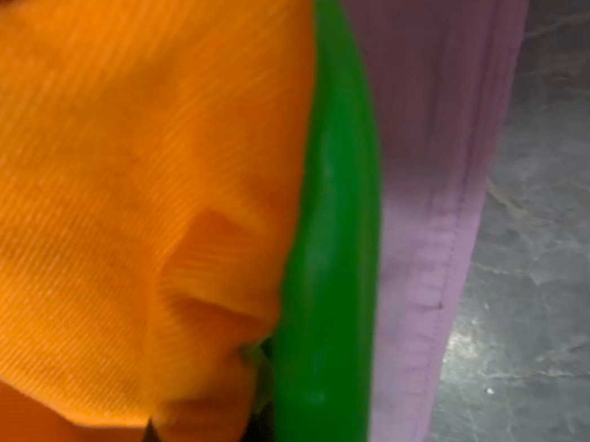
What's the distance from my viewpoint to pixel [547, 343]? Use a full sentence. In camera coordinates, pixel [547, 343] has a depth of 0.179 meters.
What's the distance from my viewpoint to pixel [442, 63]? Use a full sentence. In camera coordinates, pixel [442, 63] has a depth of 0.133 meters.
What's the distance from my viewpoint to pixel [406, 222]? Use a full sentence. In camera coordinates, pixel [406, 222] has a depth of 0.145 meters.
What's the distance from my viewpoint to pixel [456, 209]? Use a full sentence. In camera coordinates, pixel [456, 209] has a depth of 0.143 meters.
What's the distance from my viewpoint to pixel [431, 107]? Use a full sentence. In camera coordinates, pixel [431, 107] has a depth of 0.136 meters.
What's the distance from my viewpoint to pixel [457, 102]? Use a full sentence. In camera coordinates, pixel [457, 102] has a depth of 0.136 meters.
